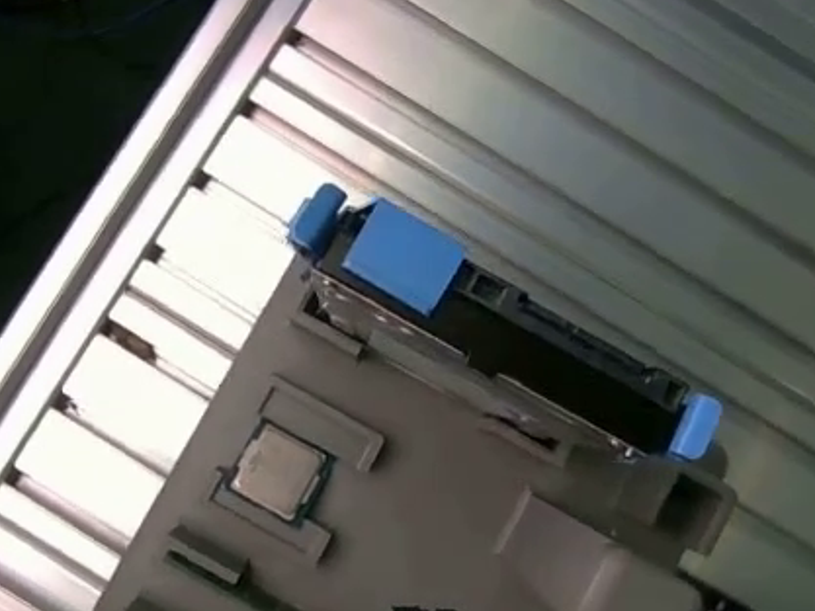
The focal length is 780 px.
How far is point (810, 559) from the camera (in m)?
0.352
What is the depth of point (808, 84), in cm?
36.0
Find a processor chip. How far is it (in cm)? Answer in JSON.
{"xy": [278, 475], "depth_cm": 33.2}
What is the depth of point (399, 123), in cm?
35.6
